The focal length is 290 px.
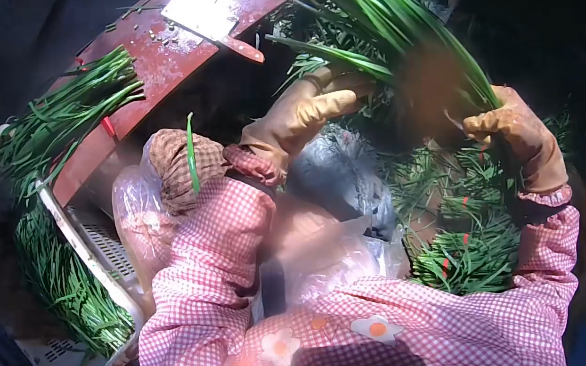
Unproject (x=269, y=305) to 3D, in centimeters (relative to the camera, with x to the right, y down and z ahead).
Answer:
(-3.0, 15.9, 35.0)

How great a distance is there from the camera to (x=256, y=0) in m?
0.568

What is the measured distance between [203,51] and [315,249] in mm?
459

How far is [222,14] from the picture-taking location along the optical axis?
0.558 metres

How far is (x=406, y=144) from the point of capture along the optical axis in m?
0.913

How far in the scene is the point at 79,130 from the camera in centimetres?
48.9

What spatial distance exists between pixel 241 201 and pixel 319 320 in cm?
15.2

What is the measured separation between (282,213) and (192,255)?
0.621ft

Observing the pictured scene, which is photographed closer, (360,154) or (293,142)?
(293,142)

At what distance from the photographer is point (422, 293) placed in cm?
29.7

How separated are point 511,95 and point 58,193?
821mm

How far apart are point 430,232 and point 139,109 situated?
0.943 metres

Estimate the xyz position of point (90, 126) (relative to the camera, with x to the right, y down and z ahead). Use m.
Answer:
(-0.432, -0.110, 0.498)

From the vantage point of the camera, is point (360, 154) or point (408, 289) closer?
point (408, 289)

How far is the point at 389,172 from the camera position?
0.898 metres

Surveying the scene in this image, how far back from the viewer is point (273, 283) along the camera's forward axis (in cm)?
36.1

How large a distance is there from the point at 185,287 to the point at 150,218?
176 millimetres

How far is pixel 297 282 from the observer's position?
0.367 meters

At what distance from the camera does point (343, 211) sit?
67.1 cm

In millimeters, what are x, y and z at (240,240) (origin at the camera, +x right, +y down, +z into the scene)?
(-59, 65, 321)
